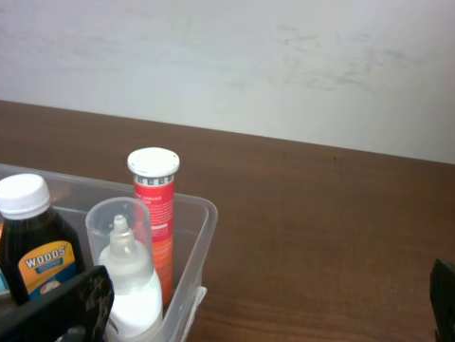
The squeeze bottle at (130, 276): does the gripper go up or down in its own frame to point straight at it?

It's down in the gripper's frame.

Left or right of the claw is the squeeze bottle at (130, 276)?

Left, as far as I can tell.

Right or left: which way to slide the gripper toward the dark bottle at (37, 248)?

It's left for the dark bottle at (37, 248).

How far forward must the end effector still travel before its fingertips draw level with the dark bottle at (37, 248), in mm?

Roughly 104 mm ahead of the tips.

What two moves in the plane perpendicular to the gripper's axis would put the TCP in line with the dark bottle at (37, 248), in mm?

Move 161 mm to the left and 72 mm down.

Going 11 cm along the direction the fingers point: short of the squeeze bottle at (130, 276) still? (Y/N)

N

